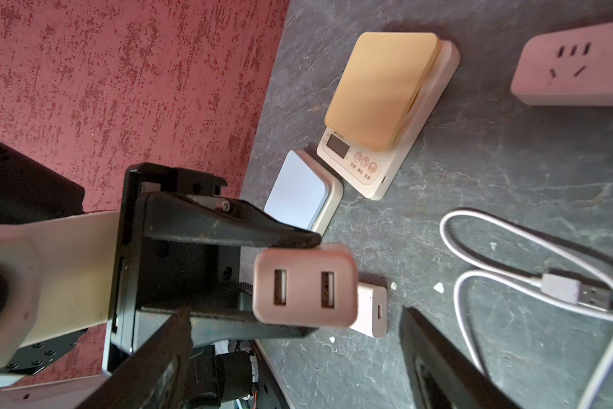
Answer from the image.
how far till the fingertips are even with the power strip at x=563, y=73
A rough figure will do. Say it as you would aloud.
Thirteen centimetres
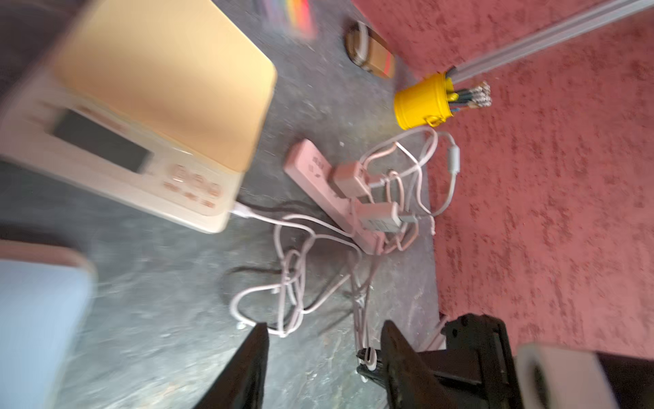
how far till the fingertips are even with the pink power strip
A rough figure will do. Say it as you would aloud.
Twenty-one centimetres
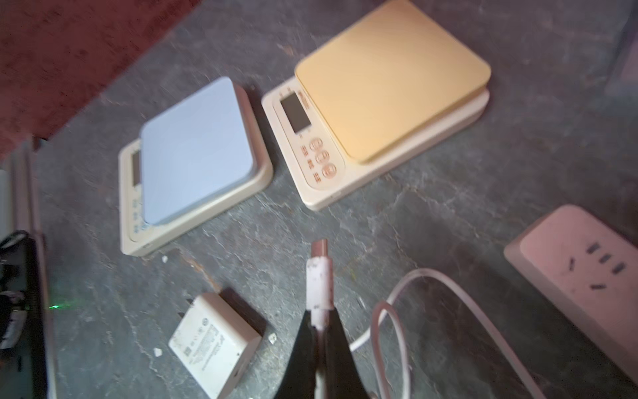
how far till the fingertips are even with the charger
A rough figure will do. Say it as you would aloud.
Four centimetres
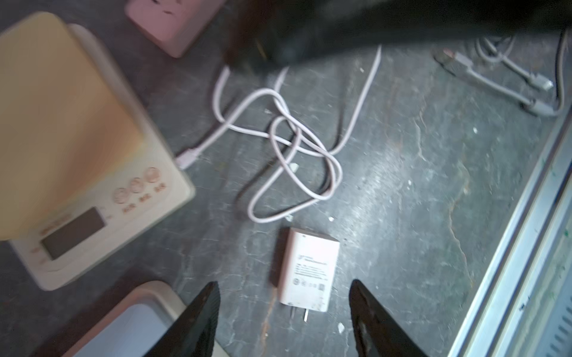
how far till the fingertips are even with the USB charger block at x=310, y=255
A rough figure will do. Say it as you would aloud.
Seven centimetres
